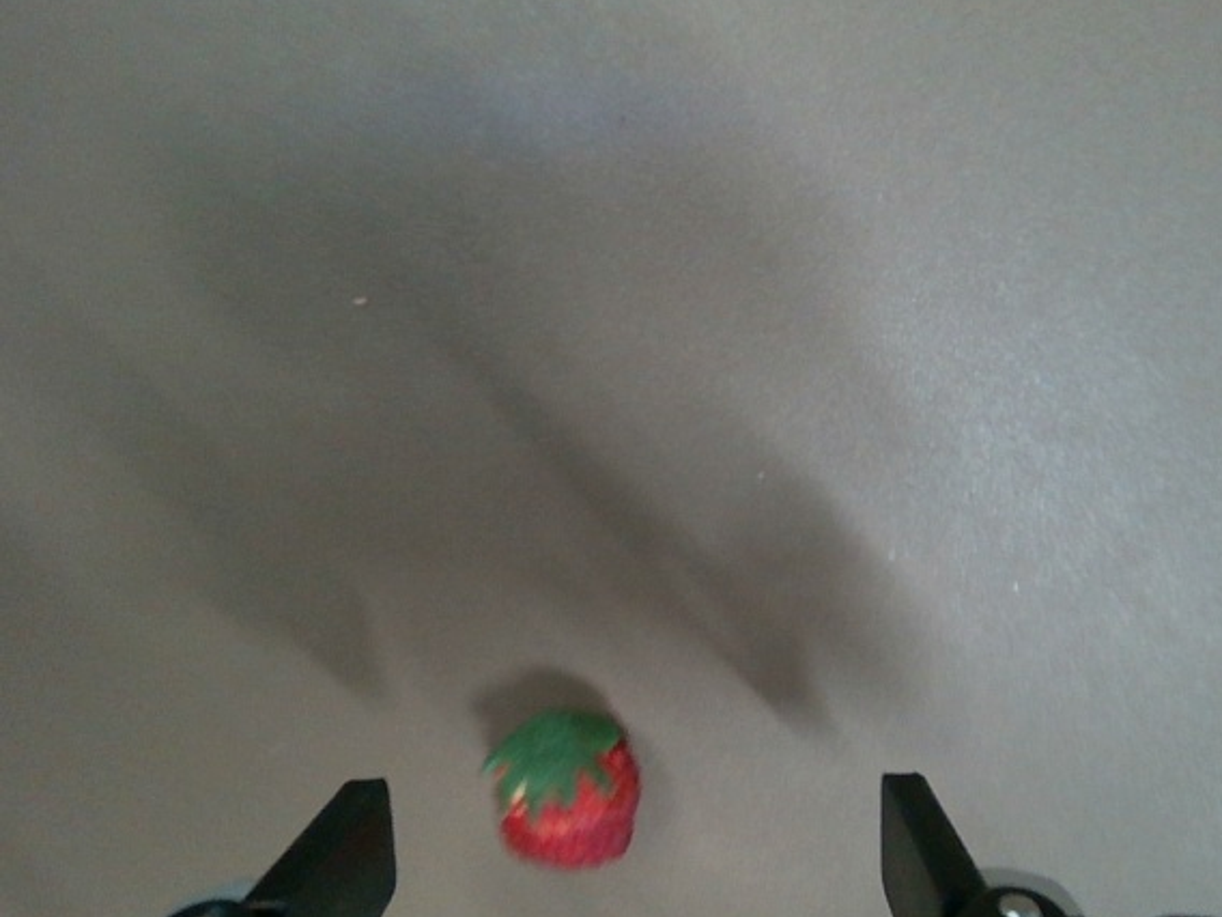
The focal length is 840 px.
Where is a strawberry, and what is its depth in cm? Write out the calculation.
Pixel: (566, 771)
Edge pixels: (545, 712), (587, 866)
Size in the image = √((587 - 545)² + (866 - 712)²) = 160 px
True size ≈ 3.2 cm
Distance from the camera = focal length × true size / size in the image = 840 × 3.2 / 160 = 16.8 cm
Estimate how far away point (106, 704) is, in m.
0.188
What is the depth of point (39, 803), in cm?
19.5
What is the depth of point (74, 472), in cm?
17.5
